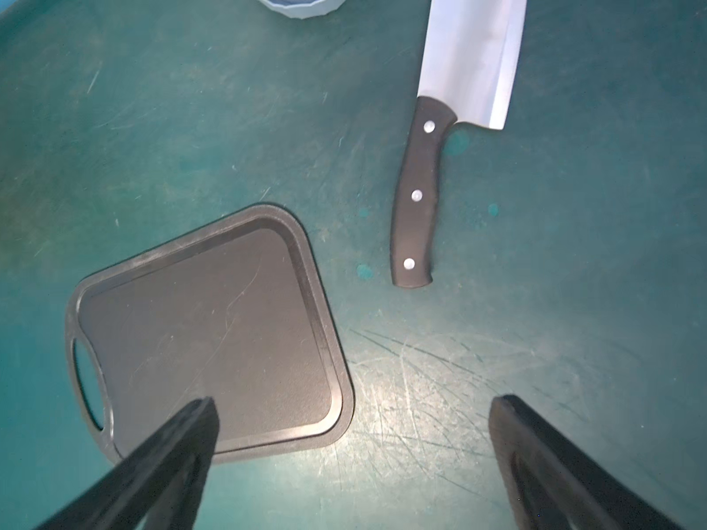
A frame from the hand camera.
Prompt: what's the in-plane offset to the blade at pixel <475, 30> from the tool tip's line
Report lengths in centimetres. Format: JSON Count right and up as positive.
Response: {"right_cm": 9, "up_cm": 13}

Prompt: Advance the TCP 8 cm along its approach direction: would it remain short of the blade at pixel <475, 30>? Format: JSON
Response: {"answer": true}

